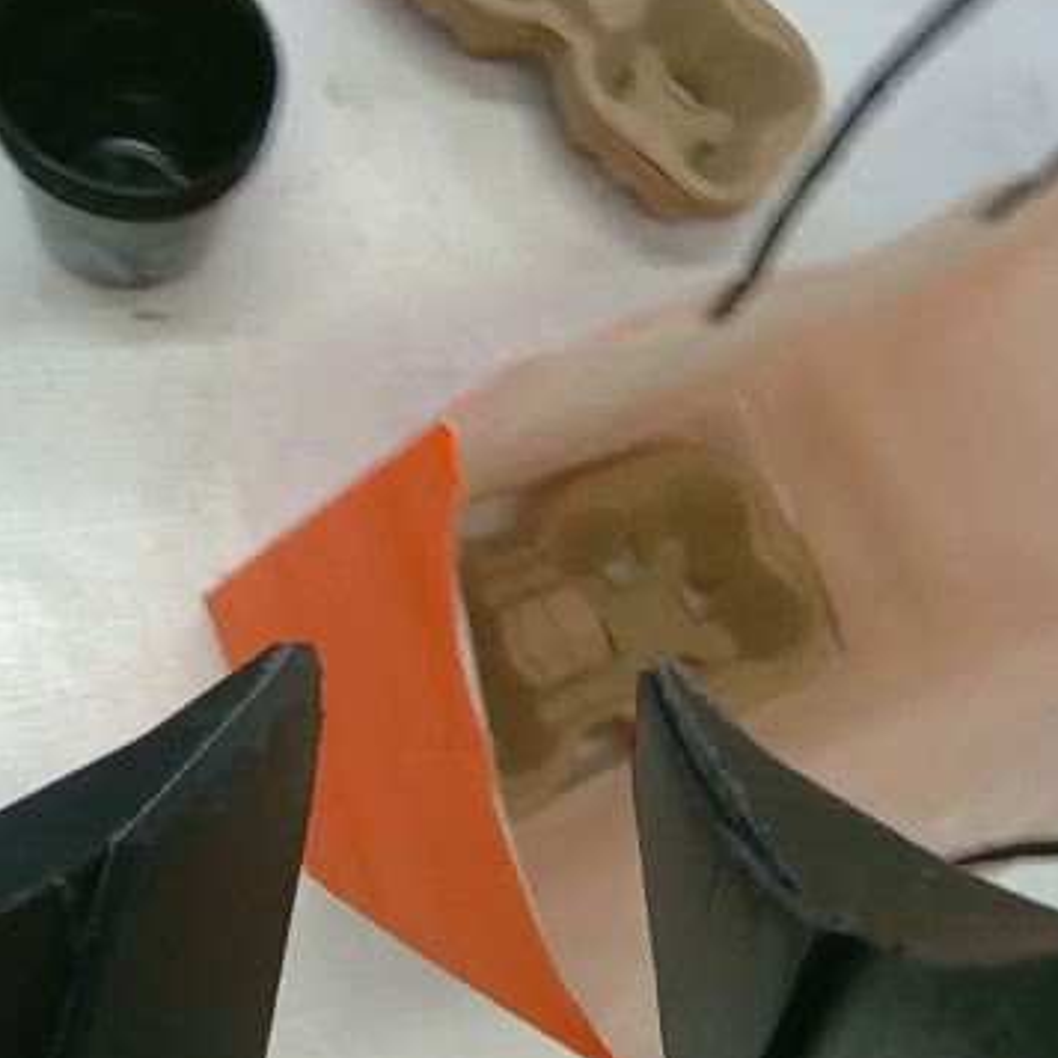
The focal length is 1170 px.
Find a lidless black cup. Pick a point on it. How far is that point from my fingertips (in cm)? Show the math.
Where the fingertips would meet: at (471, 680), depth ≈ 14.9 cm
Lidless black cup: at (123, 54), depth ≈ 39.4 cm
Ahead = object depth - fingertip depth = 39.4 - 14.9 = 24.5 cm
Right of the fingertips ≈ -12.7 cm
Down from the fingertips ≈ -18.4 cm
Distance = √(ahead² + right² + down²) = √(24.5² + (-12.7)² + (-18.4)²) = 33.2 cm
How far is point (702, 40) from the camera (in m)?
0.508
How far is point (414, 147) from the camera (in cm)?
49.5
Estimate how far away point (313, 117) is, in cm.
48.2
